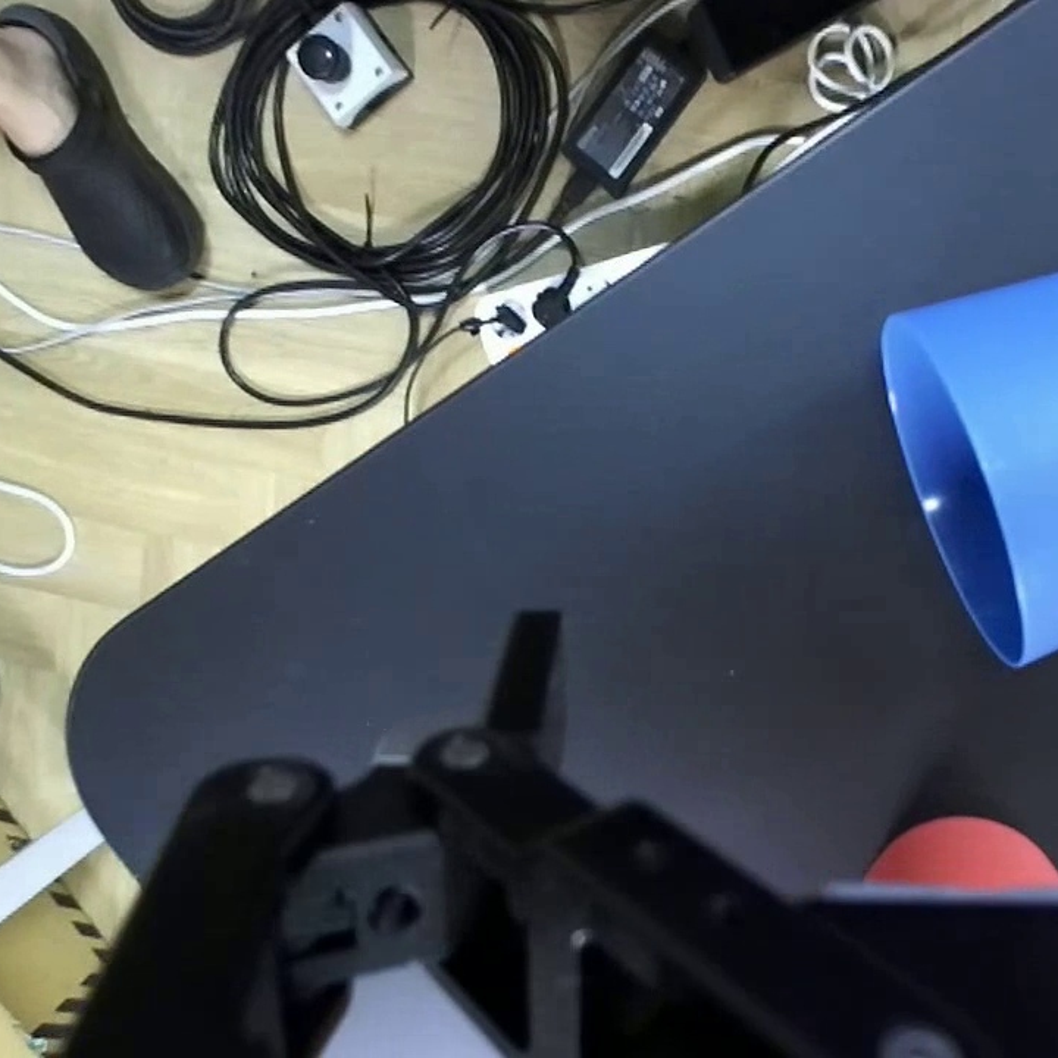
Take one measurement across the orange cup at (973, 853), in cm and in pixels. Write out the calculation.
Physical span ~ 4.7 cm
Edge pixels: (884, 848), (1050, 859)
Apparent span = sqrt((1050 - 884)**2 + (859 - 848)**2) = 166 px
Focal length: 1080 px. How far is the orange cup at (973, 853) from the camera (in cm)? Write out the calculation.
Depth = focal length * physical span / apparent span = 1080 * 4.7 / 166 = 30.6 cm
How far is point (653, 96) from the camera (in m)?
0.976
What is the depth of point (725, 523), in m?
0.312
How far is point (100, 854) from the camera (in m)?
1.249
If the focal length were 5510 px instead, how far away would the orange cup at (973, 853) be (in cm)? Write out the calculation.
Depth = focal length * physical span / apparent span = 5510 * 4.7 / 166 = 156.0 cm
